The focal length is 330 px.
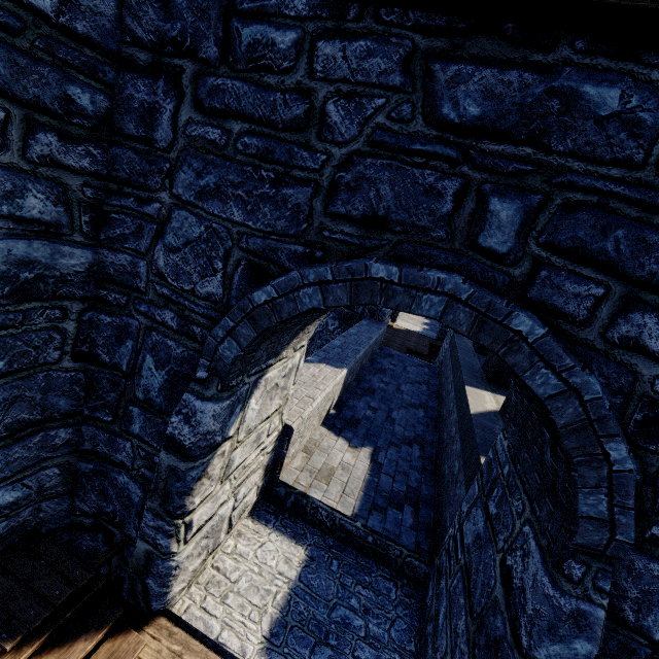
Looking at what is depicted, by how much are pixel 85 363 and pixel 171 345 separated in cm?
100

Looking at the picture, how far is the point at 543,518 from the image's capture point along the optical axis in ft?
8.48

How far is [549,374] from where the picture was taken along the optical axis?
2.03m

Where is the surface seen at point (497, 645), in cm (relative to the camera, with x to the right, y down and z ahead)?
(130, 244, 254)

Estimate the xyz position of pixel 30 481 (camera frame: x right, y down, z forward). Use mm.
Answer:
(-2993, 1520, 3297)

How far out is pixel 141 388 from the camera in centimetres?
327

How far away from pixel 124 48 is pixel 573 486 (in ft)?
14.7

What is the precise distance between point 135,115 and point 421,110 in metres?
2.26

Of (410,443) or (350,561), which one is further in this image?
(410,443)

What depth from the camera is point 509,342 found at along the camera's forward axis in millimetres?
2062

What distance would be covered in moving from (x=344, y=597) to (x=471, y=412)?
3586 millimetres

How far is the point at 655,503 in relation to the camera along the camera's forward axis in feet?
6.75

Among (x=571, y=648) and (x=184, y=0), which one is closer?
(x=571, y=648)

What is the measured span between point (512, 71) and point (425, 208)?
2.79 feet

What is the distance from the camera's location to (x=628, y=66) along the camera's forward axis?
1738 mm

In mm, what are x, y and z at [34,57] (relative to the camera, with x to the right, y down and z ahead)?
(-1969, -1818, 2199)

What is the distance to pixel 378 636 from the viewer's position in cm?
411

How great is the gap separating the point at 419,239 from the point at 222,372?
6.25ft

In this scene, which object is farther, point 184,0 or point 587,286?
point 184,0

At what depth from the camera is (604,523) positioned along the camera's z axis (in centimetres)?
208

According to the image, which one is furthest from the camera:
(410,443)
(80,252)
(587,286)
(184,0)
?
(410,443)

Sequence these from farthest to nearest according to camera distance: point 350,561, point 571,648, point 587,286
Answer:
1. point 350,561
2. point 571,648
3. point 587,286

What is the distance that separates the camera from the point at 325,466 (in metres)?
6.10
